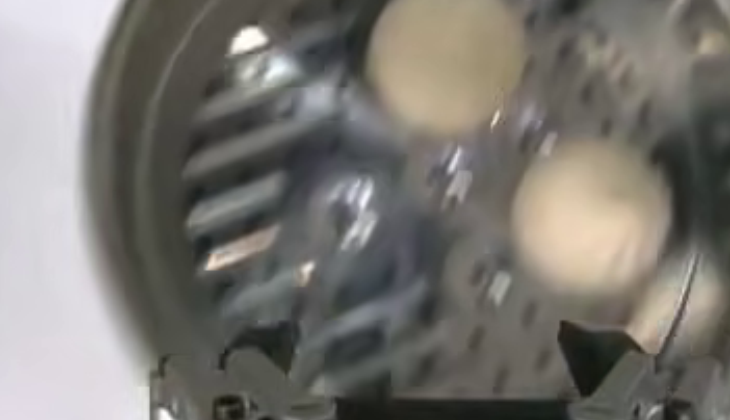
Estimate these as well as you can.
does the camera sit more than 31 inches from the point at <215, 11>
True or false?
False

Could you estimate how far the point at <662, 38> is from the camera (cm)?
Around 33.0 centimeters.

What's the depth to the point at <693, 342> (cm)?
The camera is 29.2 centimeters from the point at <693, 342>.

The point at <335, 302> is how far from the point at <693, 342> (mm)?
It's about 162 millimeters.

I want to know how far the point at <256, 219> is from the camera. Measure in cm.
It's 33.2 centimeters away.

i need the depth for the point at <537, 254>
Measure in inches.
The point at <537, 254> sits about 12.7 inches away.

